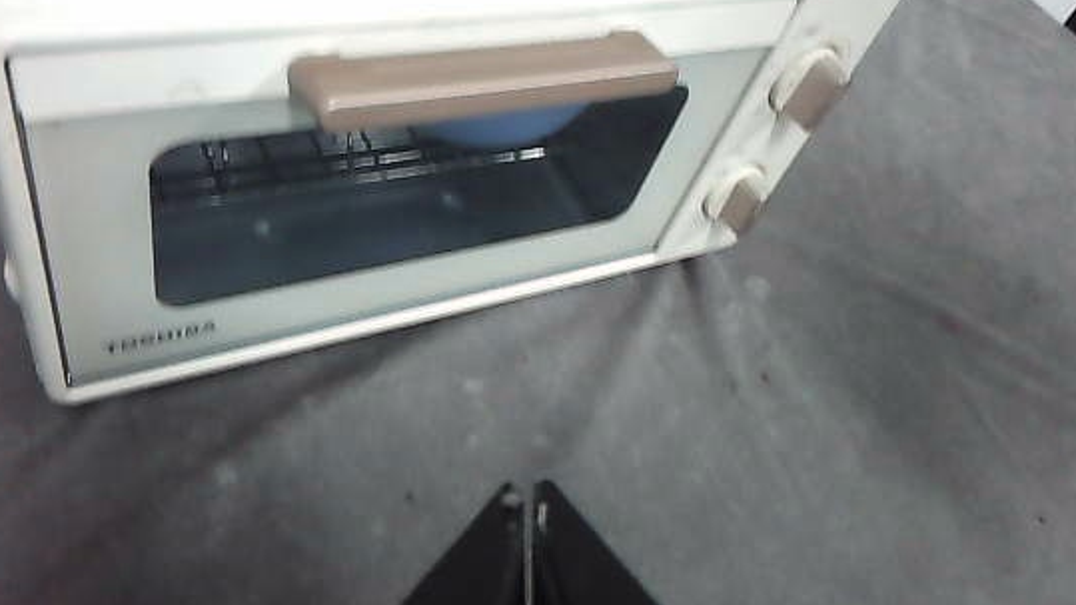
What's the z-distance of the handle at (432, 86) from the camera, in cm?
27.7 centimeters
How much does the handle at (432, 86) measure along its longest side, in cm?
13.5 centimeters
